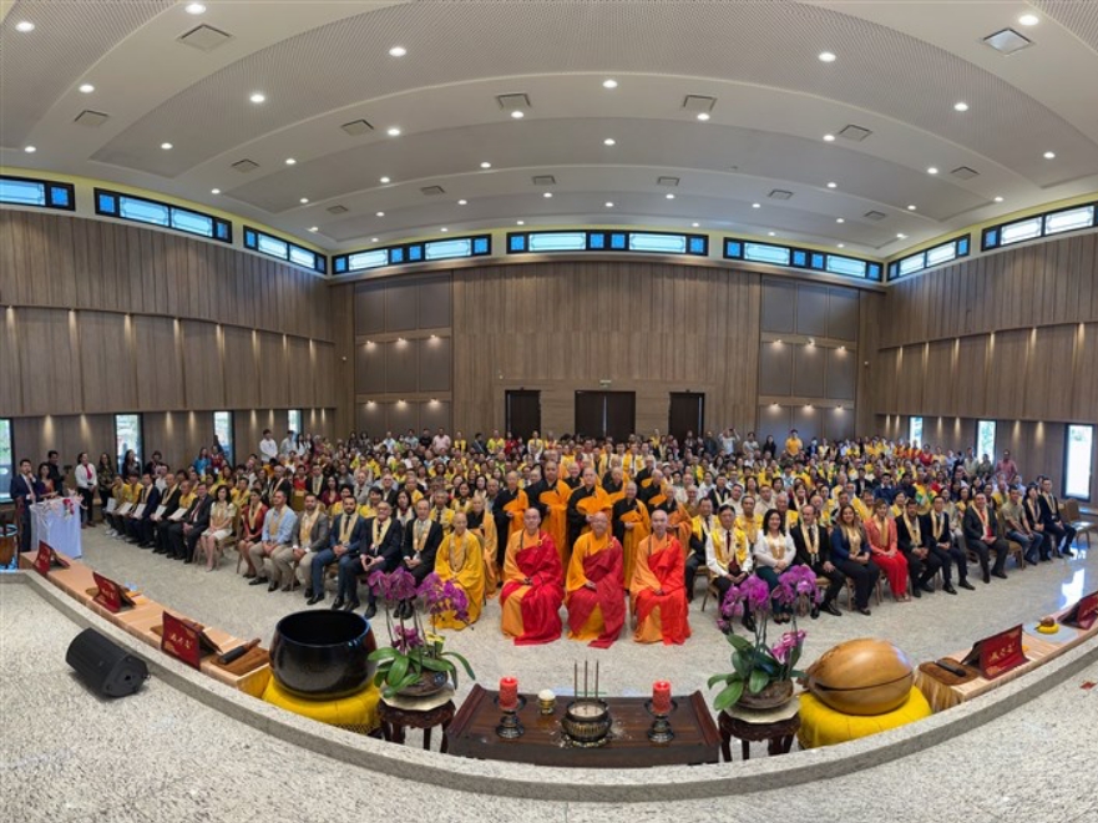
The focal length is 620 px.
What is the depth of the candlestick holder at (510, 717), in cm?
320.9
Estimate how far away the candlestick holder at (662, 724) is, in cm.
317.8
